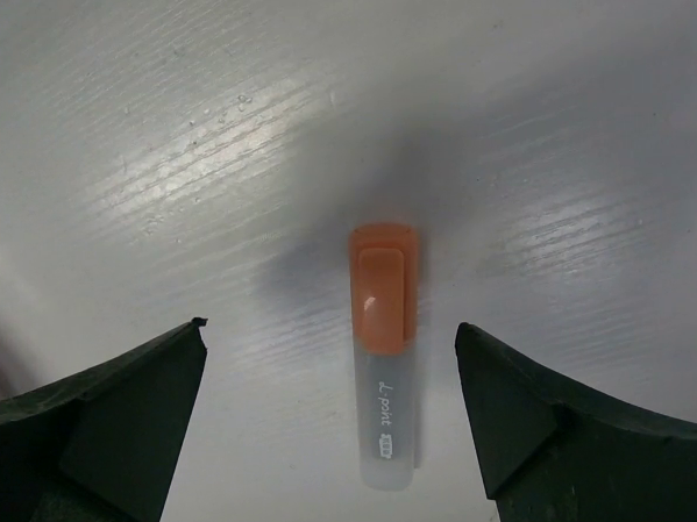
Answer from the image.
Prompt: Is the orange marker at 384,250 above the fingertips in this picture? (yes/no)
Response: Yes

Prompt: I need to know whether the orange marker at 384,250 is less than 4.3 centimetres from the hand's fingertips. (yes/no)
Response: Yes

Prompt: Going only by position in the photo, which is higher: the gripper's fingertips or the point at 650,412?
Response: The gripper's fingertips

